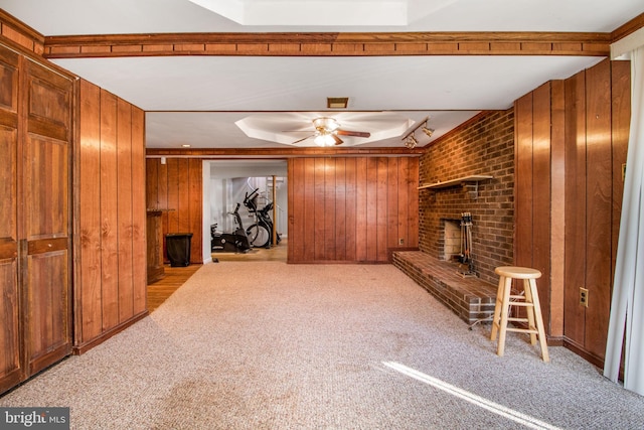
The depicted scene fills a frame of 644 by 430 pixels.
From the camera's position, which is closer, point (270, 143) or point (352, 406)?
point (352, 406)

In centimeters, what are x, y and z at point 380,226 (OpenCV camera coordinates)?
(120, 23, 587)

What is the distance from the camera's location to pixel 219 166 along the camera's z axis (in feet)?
28.0

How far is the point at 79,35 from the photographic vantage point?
191 cm

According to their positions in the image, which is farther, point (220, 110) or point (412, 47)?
point (220, 110)

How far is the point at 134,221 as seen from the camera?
2.89 meters

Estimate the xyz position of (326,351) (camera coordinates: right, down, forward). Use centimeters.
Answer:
(4, 108, 228)

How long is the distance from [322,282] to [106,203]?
2.93m

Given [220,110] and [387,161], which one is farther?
[387,161]

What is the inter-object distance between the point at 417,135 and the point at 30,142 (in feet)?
14.7

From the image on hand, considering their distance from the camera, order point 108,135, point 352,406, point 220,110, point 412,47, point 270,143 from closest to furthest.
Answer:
point 352,406 → point 412,47 → point 108,135 → point 220,110 → point 270,143

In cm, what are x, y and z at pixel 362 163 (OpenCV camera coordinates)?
(83, -105, 585)

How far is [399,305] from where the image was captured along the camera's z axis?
337 cm

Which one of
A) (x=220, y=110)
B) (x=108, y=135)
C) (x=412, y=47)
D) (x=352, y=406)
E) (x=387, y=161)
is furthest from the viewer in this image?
(x=387, y=161)

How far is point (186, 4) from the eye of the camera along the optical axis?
159 centimetres

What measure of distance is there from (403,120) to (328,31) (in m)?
2.61

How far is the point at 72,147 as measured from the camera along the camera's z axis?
7.29ft

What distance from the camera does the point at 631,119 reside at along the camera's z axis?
1.78m

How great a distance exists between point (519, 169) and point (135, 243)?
3876 millimetres

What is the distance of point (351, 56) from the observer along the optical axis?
1989 millimetres

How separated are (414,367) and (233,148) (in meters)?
4.66

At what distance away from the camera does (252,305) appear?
11.1 ft

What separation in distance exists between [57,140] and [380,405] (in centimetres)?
284
